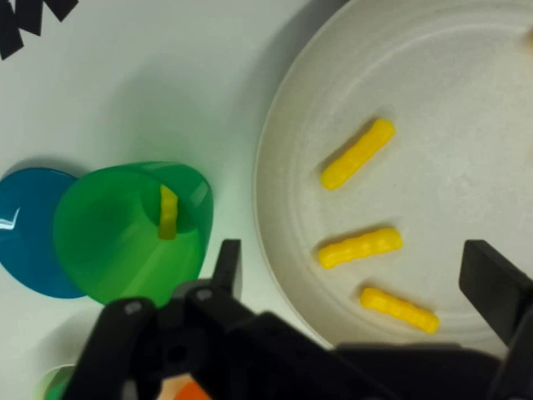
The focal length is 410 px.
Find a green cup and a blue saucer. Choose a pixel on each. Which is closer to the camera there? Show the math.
Green cup: at (119, 261), depth ≈ 24.4 cm
Blue saucer: at (28, 192), depth ≈ 28.1 cm
Compare the depths: 24.4 < 28.1
Closer to the camera: green cup
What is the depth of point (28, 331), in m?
0.329
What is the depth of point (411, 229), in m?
0.263
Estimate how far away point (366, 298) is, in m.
0.271
